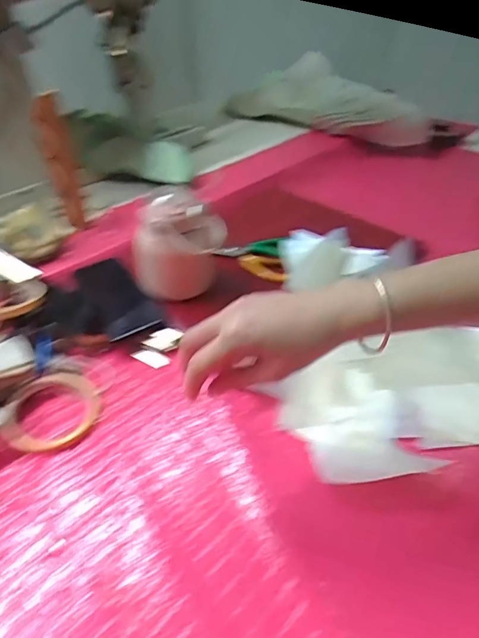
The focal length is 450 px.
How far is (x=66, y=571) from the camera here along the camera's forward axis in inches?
14.01

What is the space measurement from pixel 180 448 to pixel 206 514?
2.91 inches

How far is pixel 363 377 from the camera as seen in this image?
50.2 centimetres

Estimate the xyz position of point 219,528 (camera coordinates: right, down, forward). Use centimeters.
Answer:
(-1.7, 17.9, 38.4)

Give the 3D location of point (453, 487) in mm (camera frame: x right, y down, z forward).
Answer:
(185, 146, 391)

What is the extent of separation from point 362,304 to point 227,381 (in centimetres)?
10.9

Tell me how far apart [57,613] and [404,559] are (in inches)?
10.45

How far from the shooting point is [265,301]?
0.32 m

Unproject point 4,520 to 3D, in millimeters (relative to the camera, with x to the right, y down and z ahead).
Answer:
(-203, 174, 390)

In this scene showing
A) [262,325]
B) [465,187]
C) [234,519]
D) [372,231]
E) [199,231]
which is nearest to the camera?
[262,325]

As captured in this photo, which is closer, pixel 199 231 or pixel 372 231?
pixel 199 231

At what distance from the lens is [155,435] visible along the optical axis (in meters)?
0.46

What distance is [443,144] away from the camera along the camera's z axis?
106.4cm

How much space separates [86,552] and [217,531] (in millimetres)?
108

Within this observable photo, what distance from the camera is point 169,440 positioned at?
456 mm

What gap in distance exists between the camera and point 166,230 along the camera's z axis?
53.4cm

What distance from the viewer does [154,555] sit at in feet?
1.20

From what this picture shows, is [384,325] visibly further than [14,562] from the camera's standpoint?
No

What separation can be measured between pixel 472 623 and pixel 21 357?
46.9cm

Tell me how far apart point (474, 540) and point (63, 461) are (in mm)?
370

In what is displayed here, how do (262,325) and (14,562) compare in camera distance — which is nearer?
(262,325)

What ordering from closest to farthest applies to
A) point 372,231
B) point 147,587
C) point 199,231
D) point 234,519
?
point 147,587
point 234,519
point 199,231
point 372,231

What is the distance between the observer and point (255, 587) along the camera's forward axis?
34.7 centimetres
